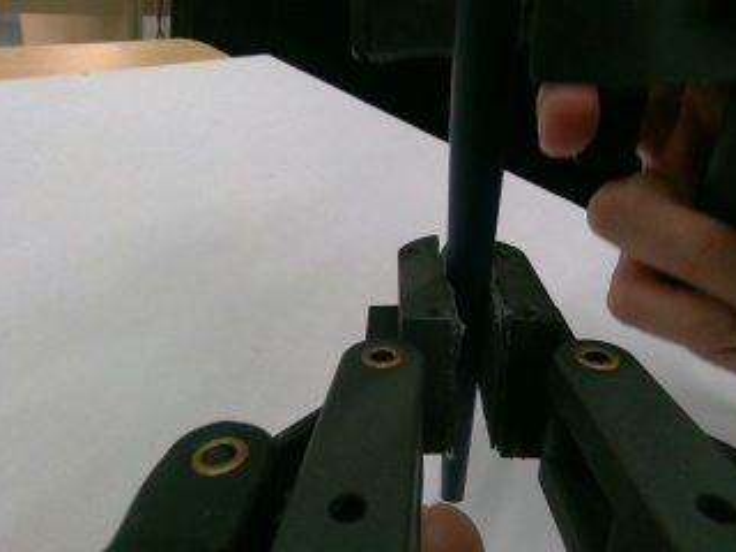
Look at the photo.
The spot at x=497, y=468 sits 20 centimeters from the camera.
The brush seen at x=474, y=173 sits 8 centimeters from the camera.
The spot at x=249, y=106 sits 40 centimeters from the camera.
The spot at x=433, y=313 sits 8 centimeters from the camera.
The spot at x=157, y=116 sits 35 centimeters from the camera.
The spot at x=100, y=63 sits 44 centimeters from the camera.
